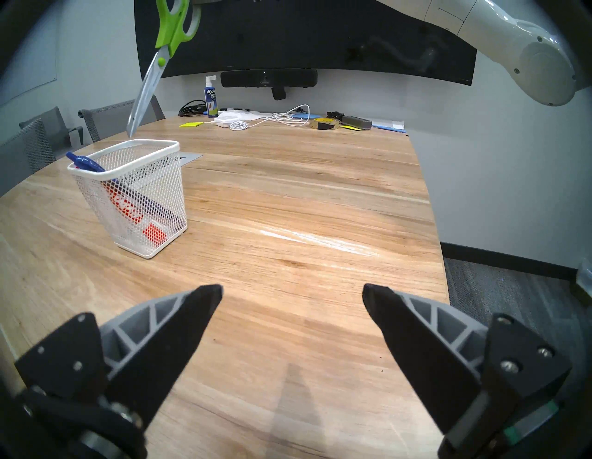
**Question:** Find the distance between pixel (x=359, y=264) and the camera. (in inches) Round it.
**Answer:** 10 inches.

**Question:** Find the distance between pixel (x=438, y=125) and the camera. (in inches) Round it.
**Answer:** 38 inches.

**Question:** Find the distance between pixel (x=455, y=326) and the camera. (in inches) Round it.
**Answer:** 3 inches.

